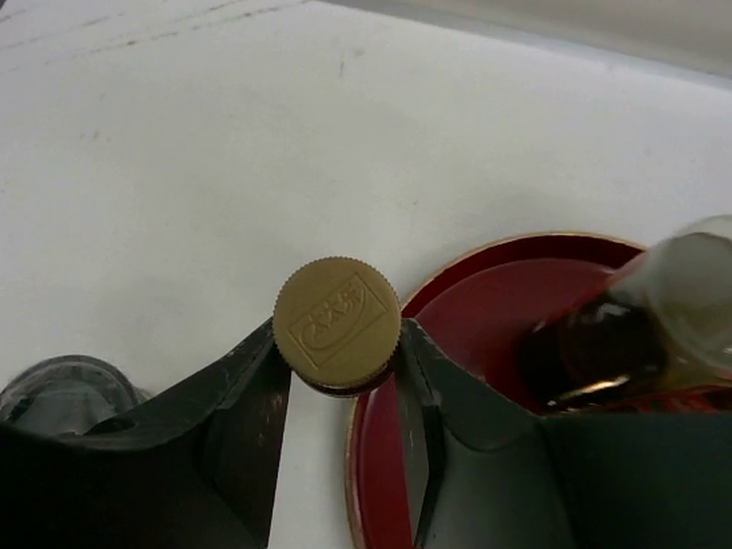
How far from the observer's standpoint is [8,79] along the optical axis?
407 millimetres

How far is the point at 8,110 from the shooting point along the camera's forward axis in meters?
0.397

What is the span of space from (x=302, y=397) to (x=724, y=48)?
1.497 feet

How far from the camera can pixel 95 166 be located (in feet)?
1.263

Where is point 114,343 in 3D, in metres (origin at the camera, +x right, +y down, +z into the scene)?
(-0.167, 0.046, 0.342)

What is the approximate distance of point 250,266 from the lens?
14.41 inches

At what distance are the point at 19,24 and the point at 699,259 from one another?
516 mm

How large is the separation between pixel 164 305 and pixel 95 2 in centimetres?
28.5

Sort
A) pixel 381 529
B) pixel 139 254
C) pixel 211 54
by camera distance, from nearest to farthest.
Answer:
1. pixel 381 529
2. pixel 139 254
3. pixel 211 54

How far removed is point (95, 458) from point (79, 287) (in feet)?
1.166

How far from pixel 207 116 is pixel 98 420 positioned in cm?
27.3

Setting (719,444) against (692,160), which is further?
(692,160)

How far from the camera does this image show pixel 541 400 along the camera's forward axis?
331mm

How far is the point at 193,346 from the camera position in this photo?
0.345 meters

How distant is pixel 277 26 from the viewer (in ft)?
1.440

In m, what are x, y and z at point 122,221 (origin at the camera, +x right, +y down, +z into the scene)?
(-0.176, -0.039, 0.372)

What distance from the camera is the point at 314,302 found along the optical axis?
11.2cm

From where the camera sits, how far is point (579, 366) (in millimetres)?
271

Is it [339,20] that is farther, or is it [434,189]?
[339,20]

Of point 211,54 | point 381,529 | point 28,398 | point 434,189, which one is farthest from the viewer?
point 211,54

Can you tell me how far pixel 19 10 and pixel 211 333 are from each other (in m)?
0.335

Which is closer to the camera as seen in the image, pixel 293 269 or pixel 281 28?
pixel 293 269

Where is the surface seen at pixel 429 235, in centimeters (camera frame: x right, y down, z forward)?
(4.6, -2.8, 38.2)
